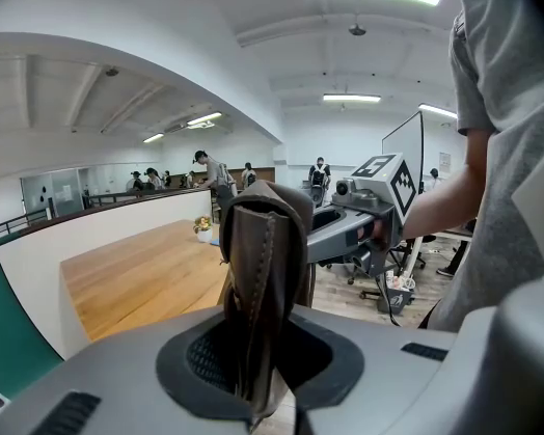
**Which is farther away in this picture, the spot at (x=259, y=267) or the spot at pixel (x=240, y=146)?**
The spot at pixel (x=240, y=146)

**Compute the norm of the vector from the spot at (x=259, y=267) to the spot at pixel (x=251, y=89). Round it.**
Around 3.4 m

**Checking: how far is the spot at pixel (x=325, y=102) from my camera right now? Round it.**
Around 3.6 m

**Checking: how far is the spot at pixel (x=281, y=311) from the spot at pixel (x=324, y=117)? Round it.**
Around 5.1 m

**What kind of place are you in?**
You are in a large indoor workspace with white walls and a wood-look floor.

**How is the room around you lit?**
It is brightly lit, with long white lights on the ceiling.

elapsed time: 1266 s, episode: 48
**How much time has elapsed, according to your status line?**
1266 s

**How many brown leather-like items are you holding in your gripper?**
Just one

